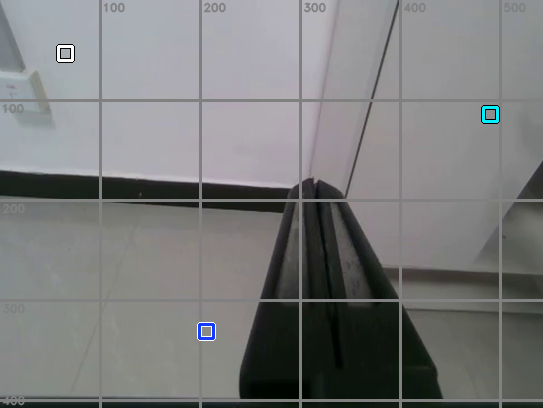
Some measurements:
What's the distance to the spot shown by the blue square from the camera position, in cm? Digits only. 72.6
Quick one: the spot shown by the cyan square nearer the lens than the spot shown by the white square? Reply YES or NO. YES
